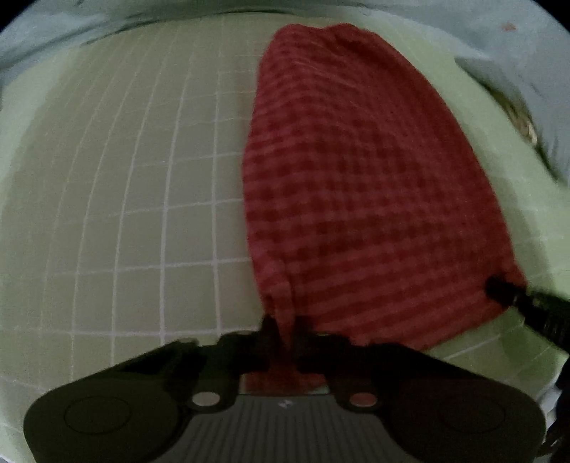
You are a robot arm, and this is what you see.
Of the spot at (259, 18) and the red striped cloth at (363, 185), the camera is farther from the spot at (259, 18).
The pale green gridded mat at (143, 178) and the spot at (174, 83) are 13.3 centimetres apart.
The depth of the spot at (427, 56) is 35.9 centimetres.
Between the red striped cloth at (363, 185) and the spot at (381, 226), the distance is 3.1 centimetres.
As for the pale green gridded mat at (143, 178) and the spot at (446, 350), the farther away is the pale green gridded mat at (143, 178).
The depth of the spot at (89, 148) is 18.9 centimetres.
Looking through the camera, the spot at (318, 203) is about 16.2 centimetres away.
